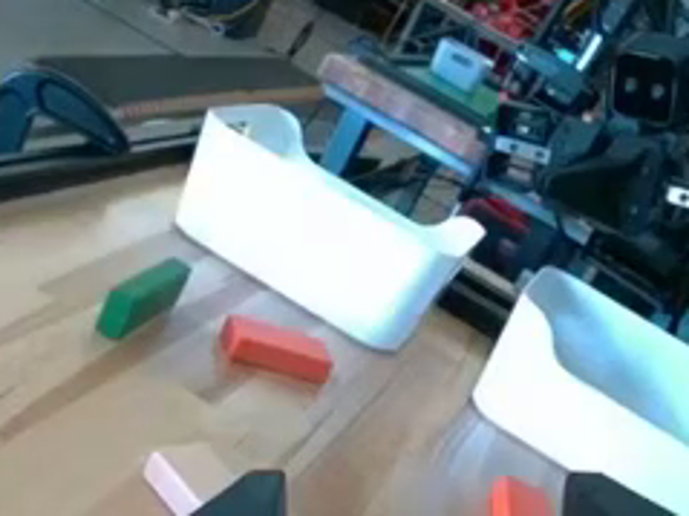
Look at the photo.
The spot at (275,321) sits 592 millimeters from the camera.
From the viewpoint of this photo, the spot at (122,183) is 678 millimeters away.
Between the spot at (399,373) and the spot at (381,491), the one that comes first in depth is the spot at (381,491).
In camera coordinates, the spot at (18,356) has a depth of 426 millimeters.
